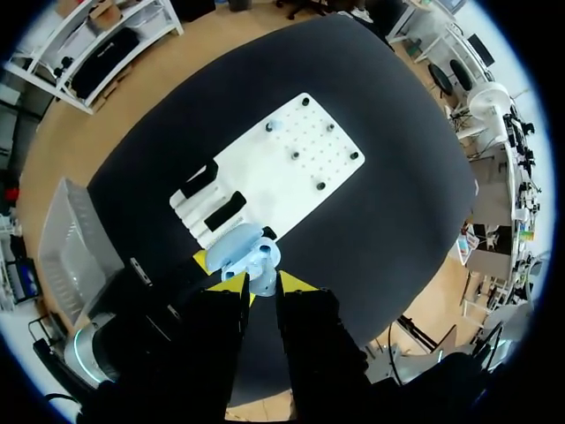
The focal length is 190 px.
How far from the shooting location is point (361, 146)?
288 mm

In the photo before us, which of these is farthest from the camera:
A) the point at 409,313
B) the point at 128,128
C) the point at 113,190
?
the point at 128,128

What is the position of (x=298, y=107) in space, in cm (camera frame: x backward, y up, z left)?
(-28.1, 16.7, -4.8)

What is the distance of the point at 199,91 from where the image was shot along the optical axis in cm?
28.3

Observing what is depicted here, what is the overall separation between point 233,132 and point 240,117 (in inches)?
1.17

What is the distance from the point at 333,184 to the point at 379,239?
0.132m

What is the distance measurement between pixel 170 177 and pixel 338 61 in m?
0.408

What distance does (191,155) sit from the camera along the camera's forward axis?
0.280 meters

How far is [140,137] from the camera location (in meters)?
0.279

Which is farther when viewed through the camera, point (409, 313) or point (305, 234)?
point (409, 313)

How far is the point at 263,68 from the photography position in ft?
0.940

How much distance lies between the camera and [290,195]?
0.911 feet

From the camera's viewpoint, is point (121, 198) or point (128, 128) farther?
point (128, 128)

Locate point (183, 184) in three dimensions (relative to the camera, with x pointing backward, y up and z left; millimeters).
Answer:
(-279, 36, 141)

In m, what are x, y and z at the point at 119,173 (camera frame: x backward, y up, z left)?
(-0.276, 0.065, 0.297)

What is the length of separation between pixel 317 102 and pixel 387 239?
27.7cm

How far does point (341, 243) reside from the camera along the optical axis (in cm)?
28.4

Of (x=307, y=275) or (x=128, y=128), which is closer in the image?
(x=307, y=275)

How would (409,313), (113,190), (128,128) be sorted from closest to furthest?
(113,190) < (409,313) < (128,128)

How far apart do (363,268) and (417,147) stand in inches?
10.95

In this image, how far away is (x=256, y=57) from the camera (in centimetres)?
28.7

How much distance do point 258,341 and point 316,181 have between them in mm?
299

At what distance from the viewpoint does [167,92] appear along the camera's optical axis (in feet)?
3.371
